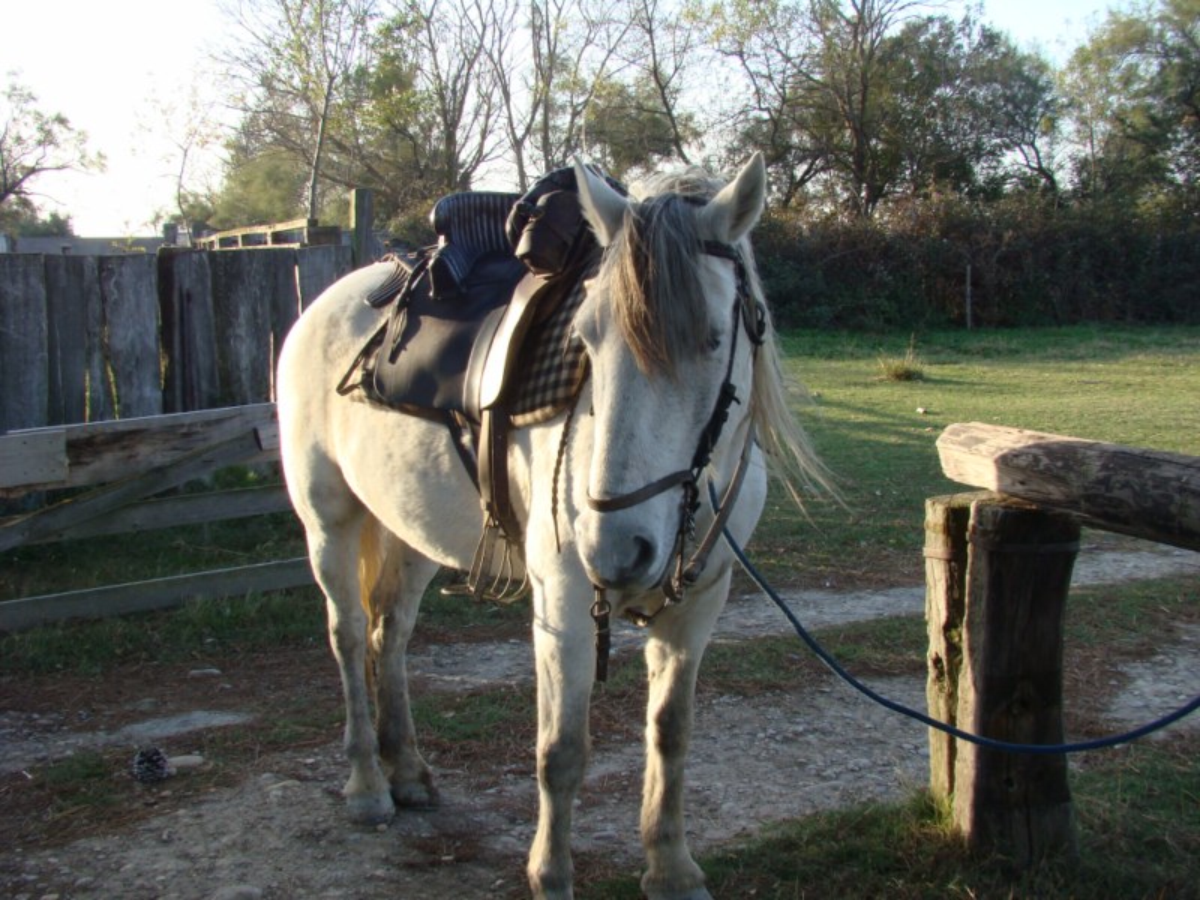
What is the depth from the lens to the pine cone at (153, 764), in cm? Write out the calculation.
Edges: (131, 769), (170, 769)
Real size across the line of sight ≈ 15.4 cm
Apparent size = 170 - 131 = 39 px
Focal length ≈ 980 px
Distance = focal length × real size / apparent size = 980 × 15.4 / 39 = 387.0 cm
